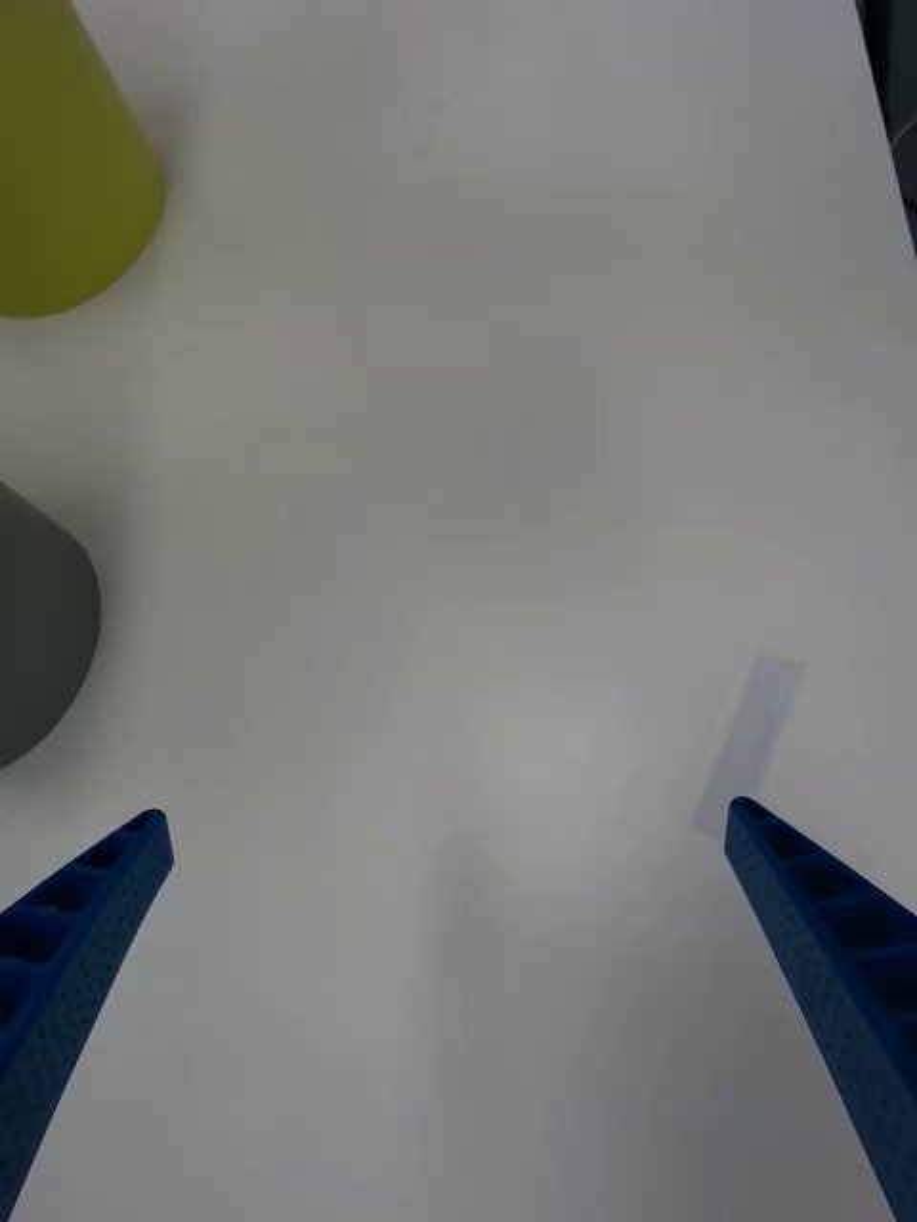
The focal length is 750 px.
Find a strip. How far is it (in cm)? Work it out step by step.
Location: (749, 741)
Endpoints: (712, 837), (784, 657)
Size in pixels = sqrt((784 - 712)^2 + (837 - 657)^2) = 194 px
Physical size: about 8.6 cm
Depth = focal length * physical size / size in pixels = 750 * 8.6 / 194 = 33.2 cm
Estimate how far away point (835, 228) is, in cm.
39.9
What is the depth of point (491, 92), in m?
0.47
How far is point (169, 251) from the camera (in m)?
0.49
